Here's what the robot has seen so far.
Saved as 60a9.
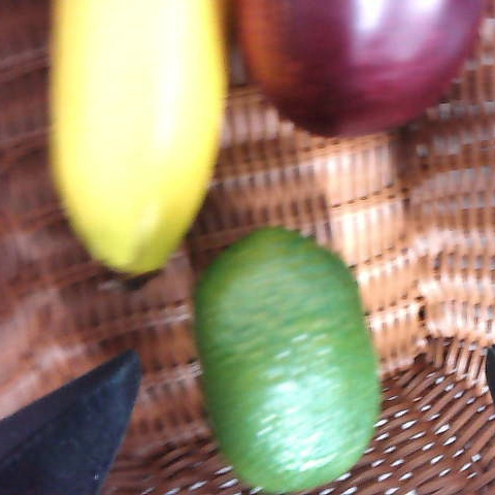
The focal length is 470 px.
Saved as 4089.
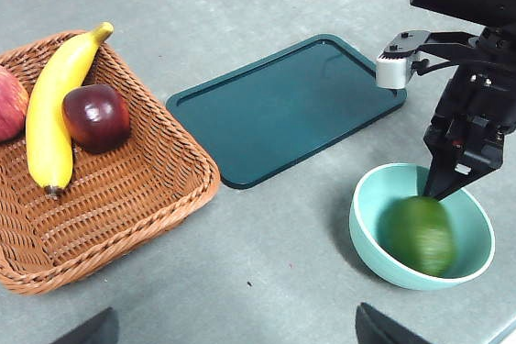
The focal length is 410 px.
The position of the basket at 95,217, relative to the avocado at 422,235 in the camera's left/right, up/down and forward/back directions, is 29.2 cm left, 1.5 cm up and 4.9 cm forward.
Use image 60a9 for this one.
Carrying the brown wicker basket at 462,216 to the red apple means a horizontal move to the left in the frame.
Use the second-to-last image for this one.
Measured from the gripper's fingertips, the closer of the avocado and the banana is the avocado.
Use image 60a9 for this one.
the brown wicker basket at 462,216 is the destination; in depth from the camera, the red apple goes farther
